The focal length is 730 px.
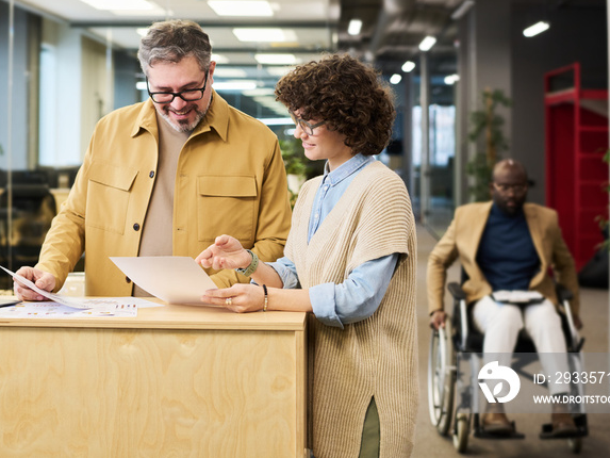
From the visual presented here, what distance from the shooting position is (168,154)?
2.16 meters

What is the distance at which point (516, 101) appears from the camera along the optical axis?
1240cm

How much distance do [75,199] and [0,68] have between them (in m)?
3.43

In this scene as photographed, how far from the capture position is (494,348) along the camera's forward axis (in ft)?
11.8

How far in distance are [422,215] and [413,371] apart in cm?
1724

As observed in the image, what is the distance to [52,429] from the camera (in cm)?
148

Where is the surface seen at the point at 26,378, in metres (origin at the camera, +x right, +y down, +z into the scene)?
(-0.57, 0.31, 1.49)

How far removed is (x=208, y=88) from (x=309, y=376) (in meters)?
0.91

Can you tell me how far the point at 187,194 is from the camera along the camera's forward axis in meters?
2.11

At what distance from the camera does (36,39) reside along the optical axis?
16.7ft

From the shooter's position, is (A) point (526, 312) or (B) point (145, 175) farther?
(A) point (526, 312)

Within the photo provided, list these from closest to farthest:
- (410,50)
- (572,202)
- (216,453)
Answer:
(216,453) → (572,202) → (410,50)

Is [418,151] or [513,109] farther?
[418,151]

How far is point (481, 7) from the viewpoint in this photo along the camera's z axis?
11509 millimetres

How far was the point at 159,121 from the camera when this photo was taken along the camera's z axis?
219cm

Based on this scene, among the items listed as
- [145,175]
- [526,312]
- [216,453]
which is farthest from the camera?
[526,312]

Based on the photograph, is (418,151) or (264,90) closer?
(264,90)

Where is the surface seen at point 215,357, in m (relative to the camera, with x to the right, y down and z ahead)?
(-0.18, 0.26, 1.47)

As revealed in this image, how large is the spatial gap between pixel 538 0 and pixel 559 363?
9914mm

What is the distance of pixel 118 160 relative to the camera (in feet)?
7.05

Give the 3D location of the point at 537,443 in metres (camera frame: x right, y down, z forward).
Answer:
(1.20, 1.11, 3.80)

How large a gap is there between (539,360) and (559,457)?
47 cm

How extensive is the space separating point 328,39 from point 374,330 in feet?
15.0
